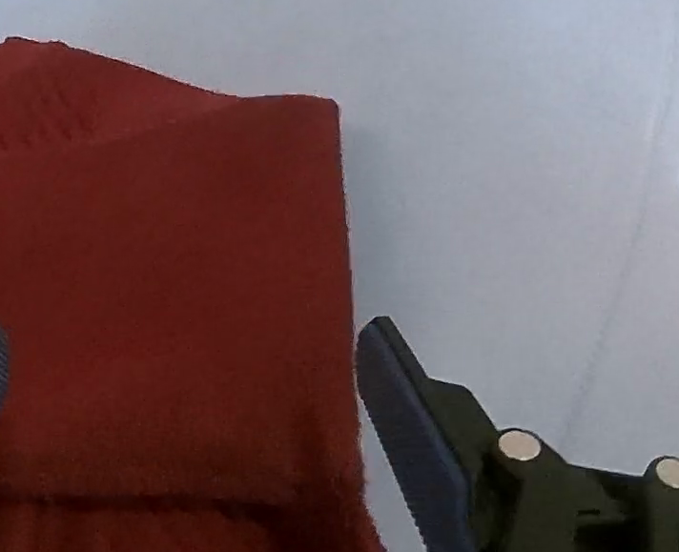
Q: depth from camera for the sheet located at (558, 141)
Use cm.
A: approximately 28.3 centimetres
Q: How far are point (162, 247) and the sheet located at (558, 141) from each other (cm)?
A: approximately 20.5 centimetres
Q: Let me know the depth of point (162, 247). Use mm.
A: approximately 188 millimetres
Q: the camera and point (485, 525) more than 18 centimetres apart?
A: no
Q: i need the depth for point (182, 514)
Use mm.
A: approximately 145 millimetres
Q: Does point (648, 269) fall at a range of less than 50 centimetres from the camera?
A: yes
